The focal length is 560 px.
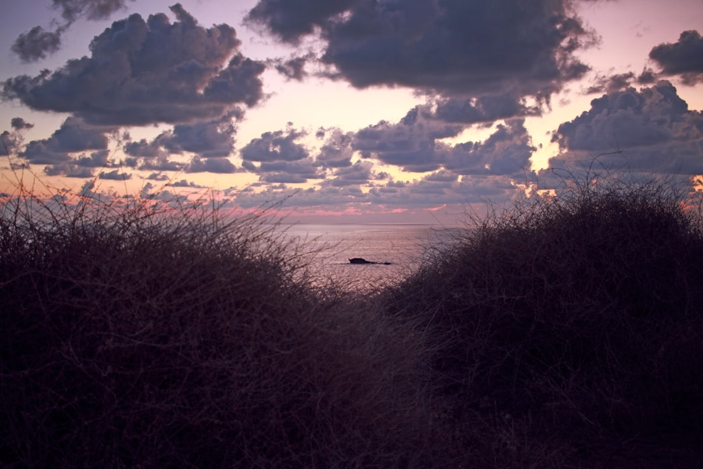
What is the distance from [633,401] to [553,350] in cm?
145

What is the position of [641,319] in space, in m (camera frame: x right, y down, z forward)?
(4.22, 1.24, 8.19)

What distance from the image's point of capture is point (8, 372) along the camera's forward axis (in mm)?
3979

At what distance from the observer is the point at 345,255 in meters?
44.4

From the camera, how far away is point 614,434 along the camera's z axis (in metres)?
6.43

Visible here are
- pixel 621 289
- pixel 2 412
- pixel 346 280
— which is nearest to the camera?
pixel 2 412

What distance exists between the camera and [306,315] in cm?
466

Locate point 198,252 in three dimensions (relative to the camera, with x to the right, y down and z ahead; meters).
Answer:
(-1.26, 0.15, 4.65)

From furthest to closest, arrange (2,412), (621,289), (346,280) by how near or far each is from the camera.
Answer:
(621,289) > (346,280) > (2,412)

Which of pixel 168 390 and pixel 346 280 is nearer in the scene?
pixel 168 390

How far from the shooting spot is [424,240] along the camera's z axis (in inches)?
493

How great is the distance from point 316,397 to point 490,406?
4147mm

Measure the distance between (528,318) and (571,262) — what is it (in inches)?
42.6

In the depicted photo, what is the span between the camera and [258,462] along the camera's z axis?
4.07 meters

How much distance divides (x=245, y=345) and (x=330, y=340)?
0.74 m

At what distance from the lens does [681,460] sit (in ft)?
18.9

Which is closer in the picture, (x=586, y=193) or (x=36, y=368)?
(x=36, y=368)

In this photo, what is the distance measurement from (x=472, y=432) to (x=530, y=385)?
180cm

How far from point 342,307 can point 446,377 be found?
10.4 feet

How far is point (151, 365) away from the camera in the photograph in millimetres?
3928

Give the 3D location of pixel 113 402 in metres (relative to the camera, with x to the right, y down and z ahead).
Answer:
(-1.64, 1.16, 3.88)

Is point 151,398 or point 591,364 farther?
point 591,364

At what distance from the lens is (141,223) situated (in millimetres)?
4797
